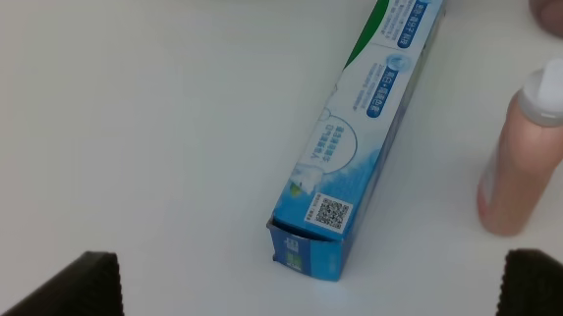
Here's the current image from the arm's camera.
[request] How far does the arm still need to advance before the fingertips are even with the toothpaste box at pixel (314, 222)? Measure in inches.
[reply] 6.4
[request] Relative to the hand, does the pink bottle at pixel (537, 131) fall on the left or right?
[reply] right
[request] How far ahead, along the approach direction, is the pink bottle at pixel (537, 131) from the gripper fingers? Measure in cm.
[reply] 16.4
